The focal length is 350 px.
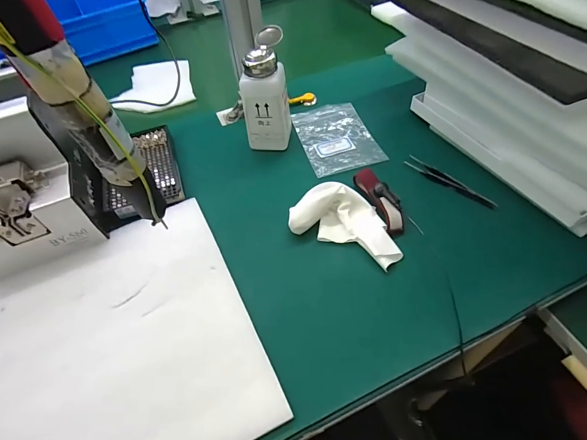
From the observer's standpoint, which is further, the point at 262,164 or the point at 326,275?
the point at 262,164

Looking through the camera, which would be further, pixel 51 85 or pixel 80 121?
pixel 80 121

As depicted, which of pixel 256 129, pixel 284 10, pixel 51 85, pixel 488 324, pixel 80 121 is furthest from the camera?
pixel 284 10

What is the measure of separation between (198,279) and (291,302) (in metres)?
0.099

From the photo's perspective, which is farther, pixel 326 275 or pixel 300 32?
pixel 300 32

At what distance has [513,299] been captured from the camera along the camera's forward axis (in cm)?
32.6

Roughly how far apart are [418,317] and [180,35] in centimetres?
79.4

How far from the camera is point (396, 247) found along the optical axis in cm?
36.3

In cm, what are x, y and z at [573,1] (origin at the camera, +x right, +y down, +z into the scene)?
(21.0, -16.4, 26.3)

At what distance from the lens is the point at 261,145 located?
1.542ft

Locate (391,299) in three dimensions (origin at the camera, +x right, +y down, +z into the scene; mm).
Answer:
(95, 77, 341)

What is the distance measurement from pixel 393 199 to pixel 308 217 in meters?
0.097

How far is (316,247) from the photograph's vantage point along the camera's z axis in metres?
0.378

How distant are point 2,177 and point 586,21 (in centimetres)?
50.7

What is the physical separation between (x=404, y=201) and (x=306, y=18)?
73.9 centimetres

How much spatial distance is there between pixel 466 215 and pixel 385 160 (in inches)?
4.70

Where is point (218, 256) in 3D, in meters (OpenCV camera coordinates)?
(-0.080, 0.039, 0.373)

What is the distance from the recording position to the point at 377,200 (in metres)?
0.392

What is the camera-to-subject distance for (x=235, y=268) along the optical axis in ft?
1.197

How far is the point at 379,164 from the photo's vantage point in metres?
0.444

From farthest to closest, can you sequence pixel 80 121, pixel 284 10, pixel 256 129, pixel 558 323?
pixel 284 10, pixel 256 129, pixel 558 323, pixel 80 121

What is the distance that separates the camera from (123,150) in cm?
25.7

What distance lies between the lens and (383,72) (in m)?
0.664
